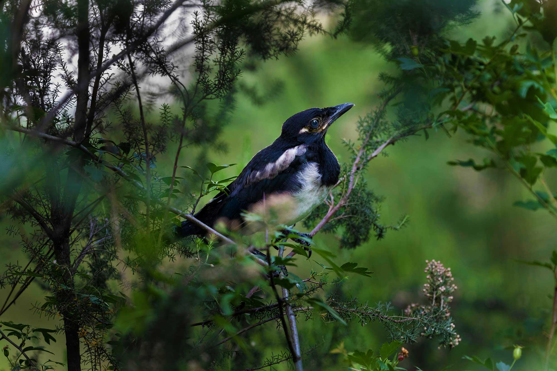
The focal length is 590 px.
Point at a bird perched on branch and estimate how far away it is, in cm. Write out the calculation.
Pixel: (280, 175)
Endpoints: (180, 235), (352, 105)
Apparent size = sqrt((352 - 180)**2 + (235 - 105)**2) = 216 px
Real size ~ 24.8 cm
Depth = focal length * real size / apparent size = 590 * 24.8 / 216 = 67.7 cm
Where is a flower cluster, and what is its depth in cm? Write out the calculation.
Pixel: (436, 301)
Endpoints: (433, 259), (445, 343)
Apparent size = sqrt((445 - 433)**2 + (343 - 259)**2) = 85 px
Real size ~ 7.7 cm
Depth = focal length * real size / apparent size = 590 * 7.7 / 85 = 53.4 cm
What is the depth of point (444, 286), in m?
0.55
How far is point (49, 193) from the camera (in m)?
0.43
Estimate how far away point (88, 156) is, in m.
0.42
